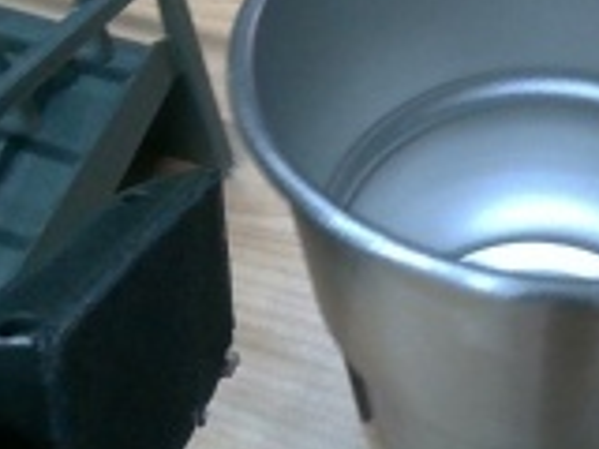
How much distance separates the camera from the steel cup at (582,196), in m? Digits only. 0.135
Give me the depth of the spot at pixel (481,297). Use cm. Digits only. 6.9
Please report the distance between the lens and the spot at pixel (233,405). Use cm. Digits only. 16.0
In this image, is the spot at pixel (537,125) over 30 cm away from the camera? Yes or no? no
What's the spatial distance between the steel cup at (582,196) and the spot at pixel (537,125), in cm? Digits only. 1.5
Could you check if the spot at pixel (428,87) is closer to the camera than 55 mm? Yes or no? no
